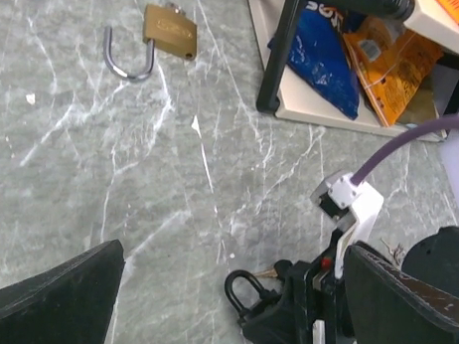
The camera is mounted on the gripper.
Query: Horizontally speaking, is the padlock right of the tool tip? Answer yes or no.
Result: No.
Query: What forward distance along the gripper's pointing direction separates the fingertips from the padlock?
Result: About 38 cm.
